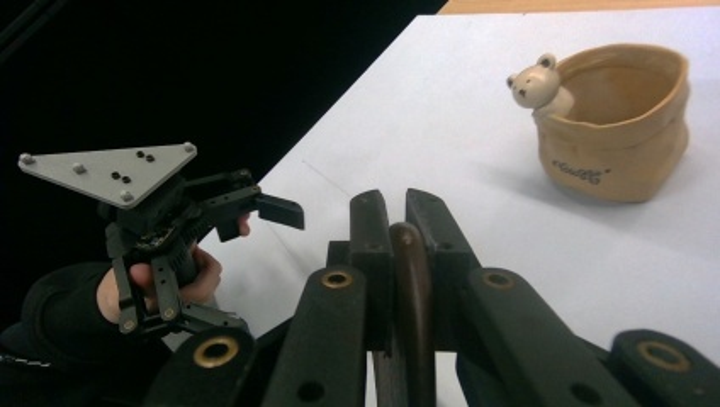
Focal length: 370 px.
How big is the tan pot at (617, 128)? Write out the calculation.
True span ≈ 9.7 cm
Edges: (597, 48), (597, 197)
Span in the image = 197 − 48 = 149 px
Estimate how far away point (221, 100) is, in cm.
105.0
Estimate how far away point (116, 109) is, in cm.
92.7
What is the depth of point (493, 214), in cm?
30.0
